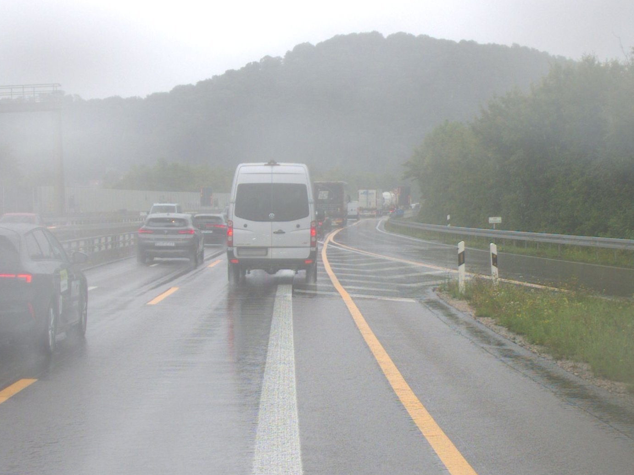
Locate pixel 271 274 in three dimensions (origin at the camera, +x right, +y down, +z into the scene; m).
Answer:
(-0.97, 0.79, 33.30)

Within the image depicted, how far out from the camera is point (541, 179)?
243 feet

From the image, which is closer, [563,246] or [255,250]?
[255,250]

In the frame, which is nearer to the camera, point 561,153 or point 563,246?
point 563,246

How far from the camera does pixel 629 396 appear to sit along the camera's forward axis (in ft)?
45.4

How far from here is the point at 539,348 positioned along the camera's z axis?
18.6 m

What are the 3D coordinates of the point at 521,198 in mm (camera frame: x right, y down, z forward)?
(10216, -1937, 78500)

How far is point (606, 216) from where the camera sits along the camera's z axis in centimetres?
6138

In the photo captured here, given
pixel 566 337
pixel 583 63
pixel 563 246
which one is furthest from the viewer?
pixel 583 63

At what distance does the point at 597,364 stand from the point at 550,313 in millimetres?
4711

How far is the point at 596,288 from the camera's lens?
2644 cm

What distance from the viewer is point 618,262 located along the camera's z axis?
49643 mm

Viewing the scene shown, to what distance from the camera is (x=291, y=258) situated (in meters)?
33.2

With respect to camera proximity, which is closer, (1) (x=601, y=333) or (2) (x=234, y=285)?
(1) (x=601, y=333)

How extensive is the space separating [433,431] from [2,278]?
5.78 metres

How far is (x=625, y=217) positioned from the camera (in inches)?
2365

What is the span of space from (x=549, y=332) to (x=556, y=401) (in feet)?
20.9

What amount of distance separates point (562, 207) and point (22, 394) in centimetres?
5787

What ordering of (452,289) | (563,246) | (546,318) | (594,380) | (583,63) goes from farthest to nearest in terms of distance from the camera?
(583,63), (563,246), (452,289), (546,318), (594,380)

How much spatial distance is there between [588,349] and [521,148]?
63430 mm

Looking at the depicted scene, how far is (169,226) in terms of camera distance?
4537 cm

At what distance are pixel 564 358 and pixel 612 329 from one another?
7.40 feet

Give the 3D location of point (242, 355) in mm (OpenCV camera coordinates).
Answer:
(-1575, 2492, 33115)
